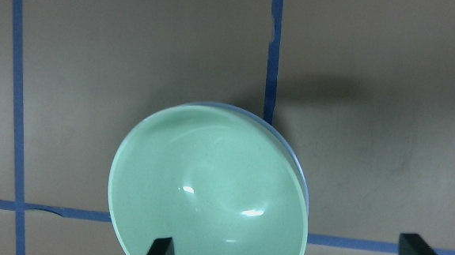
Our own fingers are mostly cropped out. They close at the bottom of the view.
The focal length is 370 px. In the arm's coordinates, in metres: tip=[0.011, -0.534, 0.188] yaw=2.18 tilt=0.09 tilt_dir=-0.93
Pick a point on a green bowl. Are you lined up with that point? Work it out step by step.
Green bowl: at (206, 214)
Going straight down, the gripper lands at: (285, 154)
Gap right in the image ≈ -0.072 m
Gap up in the image ≈ -0.052 m
Image right, in the arm's axes = (cos(yaw), sin(yaw)) = (cos(2.18), sin(2.18)) = (-0.572, 0.820)
Image up, in the arm's axes = (-sin(yaw), cos(yaw)) = (-0.820, -0.572)
Move = gap right × image right + gap up × image up = -0.072 × (-0.572, 0.820) + (-0.052) × (-0.820, -0.572) = (0.084, -0.029) m
Goal = tip + move = (0.011, -0.534) + (0.084, -0.029) = (0.095, -0.563) m
Length of the move = √(0.084² + (-0.029)²) = 0.089 m
Lined up (within 0.02 m)? 0.089 ≥ 0.02, so no
